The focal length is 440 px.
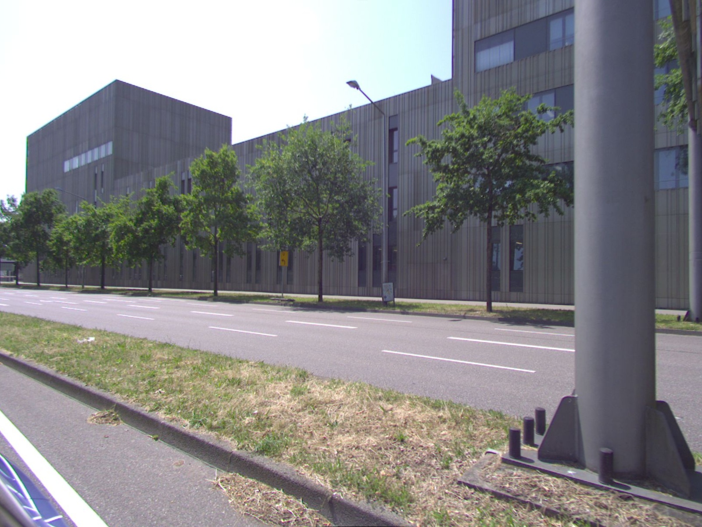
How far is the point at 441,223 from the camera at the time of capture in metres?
20.6

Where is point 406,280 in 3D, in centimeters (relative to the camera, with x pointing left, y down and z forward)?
(-364, 108, 2868)

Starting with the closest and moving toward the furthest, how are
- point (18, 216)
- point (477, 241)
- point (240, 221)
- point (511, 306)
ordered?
point (511, 306) < point (477, 241) < point (240, 221) < point (18, 216)

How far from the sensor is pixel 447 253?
87.9 ft

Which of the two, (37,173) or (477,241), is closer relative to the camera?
(477,241)

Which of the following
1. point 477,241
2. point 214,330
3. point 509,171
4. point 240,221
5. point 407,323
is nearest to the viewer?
point 214,330

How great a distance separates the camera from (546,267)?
22919 millimetres

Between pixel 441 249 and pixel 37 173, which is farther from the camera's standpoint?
pixel 37 173

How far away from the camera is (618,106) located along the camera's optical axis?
90.6 inches

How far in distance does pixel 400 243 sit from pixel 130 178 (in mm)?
42182

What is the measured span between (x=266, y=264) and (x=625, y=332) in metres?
29.9

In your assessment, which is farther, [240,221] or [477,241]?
[240,221]

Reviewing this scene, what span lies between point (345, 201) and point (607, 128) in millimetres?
19765

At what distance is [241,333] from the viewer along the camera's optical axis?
11.2m

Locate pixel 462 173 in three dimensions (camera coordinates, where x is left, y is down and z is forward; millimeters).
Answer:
(-4804, -3751, 18671)

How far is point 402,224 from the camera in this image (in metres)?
29.0

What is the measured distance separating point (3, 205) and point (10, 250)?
19.7 feet

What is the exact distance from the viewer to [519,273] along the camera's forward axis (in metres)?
23.9

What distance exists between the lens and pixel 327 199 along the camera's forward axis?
26.0 meters

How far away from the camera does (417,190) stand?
28.3 meters

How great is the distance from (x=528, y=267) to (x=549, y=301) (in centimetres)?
205

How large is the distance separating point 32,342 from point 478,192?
16.7 m

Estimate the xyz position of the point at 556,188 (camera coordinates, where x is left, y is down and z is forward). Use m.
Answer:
(-7.63, -2.69, 15.99)
